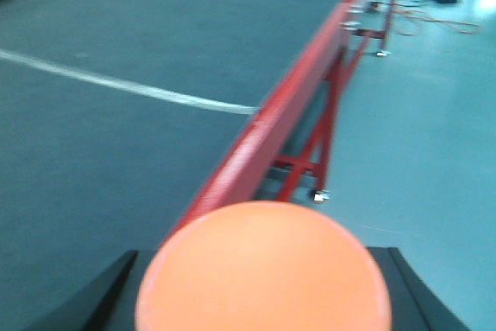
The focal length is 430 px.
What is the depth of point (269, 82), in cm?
78.9
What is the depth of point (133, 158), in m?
0.611
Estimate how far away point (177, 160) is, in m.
0.603
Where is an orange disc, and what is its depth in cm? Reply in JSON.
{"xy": [262, 292], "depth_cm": 8.4}
